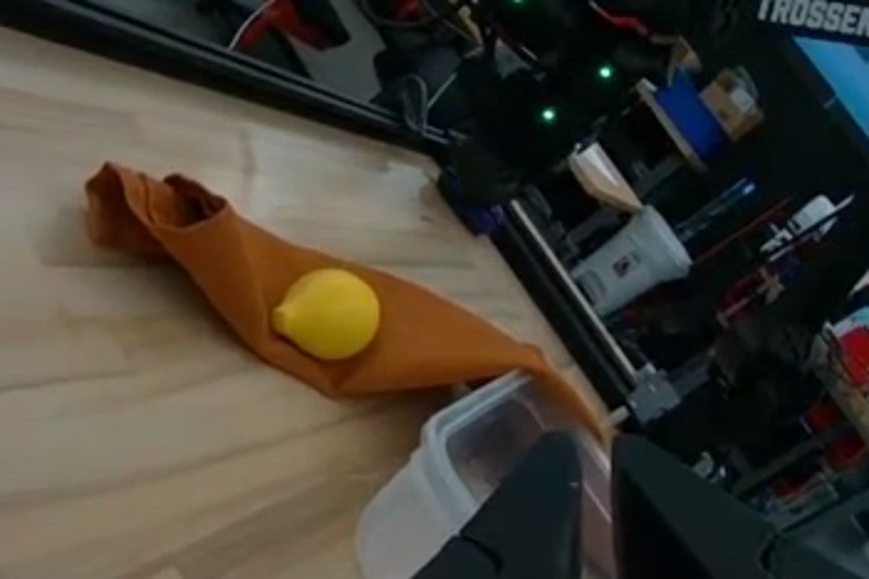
Pulling the orange cloth at [162, 221] to centre it in the picture: is the trailing edge its right or left side?
left
Would a person facing the camera need to reach to their left to get the orange cloth at [162, 221]?
no
